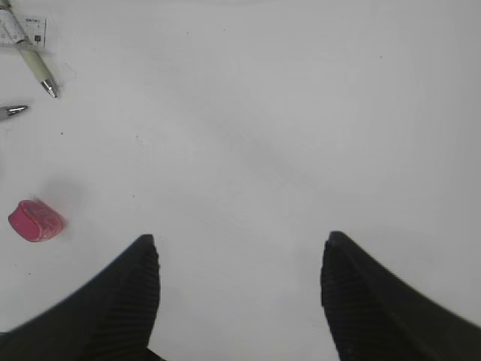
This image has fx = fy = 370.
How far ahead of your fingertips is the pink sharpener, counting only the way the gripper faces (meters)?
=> about 0.168 meters
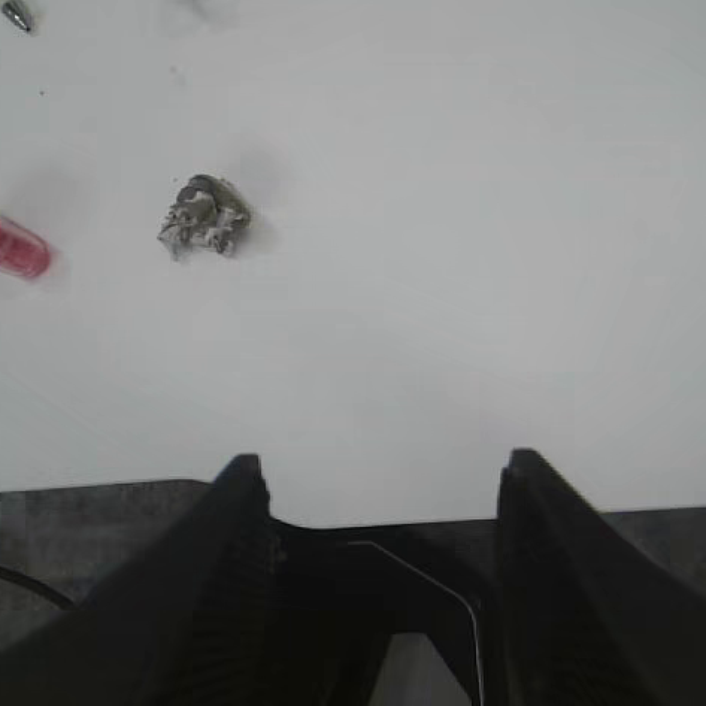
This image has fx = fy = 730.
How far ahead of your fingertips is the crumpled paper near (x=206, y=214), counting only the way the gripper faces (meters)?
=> about 0.203 meters
